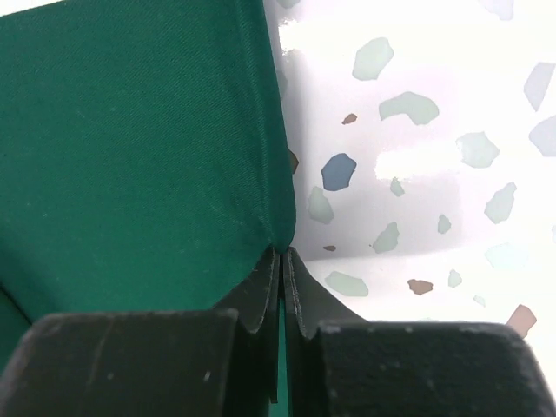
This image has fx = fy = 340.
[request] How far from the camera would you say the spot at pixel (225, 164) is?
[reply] Roughly 13.3 cm from the viewpoint.
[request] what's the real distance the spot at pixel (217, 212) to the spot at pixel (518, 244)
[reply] Roughly 12.2 cm in a straight line.
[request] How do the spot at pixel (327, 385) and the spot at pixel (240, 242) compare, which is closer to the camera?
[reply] It looks like the spot at pixel (327, 385) is nearer.
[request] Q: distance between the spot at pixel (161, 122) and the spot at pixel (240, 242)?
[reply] Straight line: 5.9 cm.
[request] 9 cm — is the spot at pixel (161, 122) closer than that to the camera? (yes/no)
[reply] no
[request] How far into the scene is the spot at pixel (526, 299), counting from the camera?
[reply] It's 14.7 cm away.
